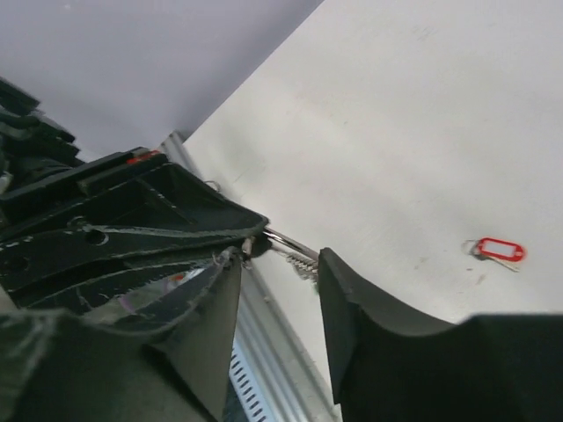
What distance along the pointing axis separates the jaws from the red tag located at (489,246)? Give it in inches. 6
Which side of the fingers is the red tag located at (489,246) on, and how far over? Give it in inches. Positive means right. +10
